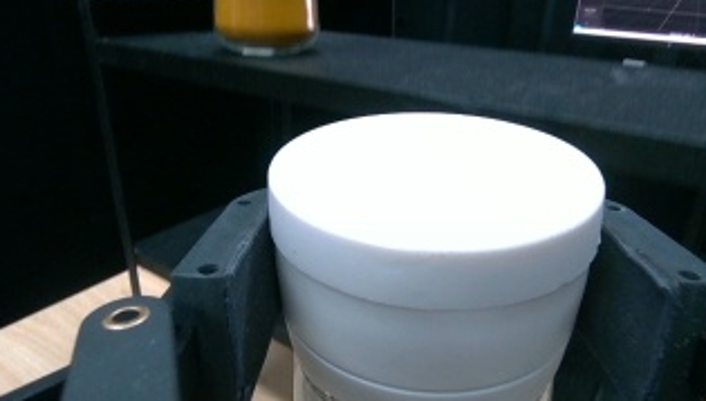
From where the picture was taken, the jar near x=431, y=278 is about 6.3 cm away.
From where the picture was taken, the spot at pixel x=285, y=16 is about 27.0 cm away.
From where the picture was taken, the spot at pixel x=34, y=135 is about 97.9 cm away.
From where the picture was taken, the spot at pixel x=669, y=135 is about 15.3 cm away.
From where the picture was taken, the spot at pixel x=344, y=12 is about 126.8 cm away.
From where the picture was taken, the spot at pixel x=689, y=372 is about 6.9 cm away.
